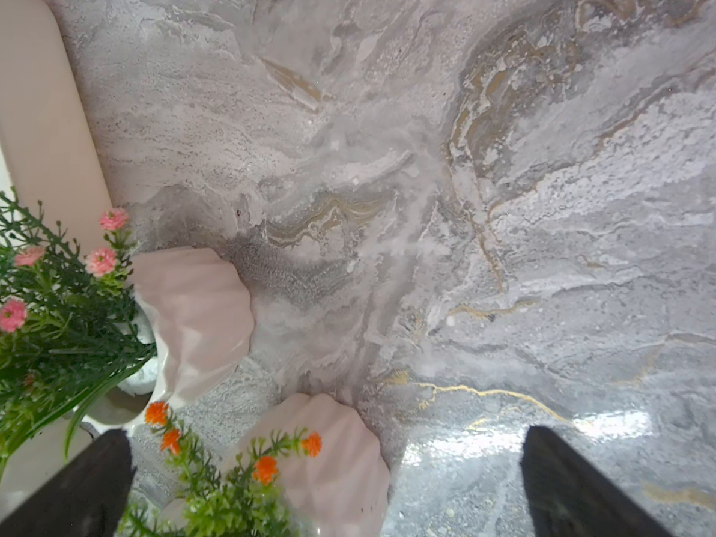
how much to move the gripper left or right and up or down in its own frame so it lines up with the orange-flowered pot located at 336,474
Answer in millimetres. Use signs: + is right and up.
[6, -103]

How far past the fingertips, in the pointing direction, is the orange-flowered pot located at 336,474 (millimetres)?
63

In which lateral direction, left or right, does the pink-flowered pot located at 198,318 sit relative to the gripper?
left

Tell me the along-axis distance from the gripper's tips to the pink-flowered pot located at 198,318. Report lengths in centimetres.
11.3

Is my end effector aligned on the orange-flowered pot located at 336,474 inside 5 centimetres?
nope

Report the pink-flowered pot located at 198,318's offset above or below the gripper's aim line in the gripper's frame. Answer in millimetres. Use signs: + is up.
-55

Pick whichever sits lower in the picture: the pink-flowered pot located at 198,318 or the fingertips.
the fingertips

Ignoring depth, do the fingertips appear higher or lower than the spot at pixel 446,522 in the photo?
higher

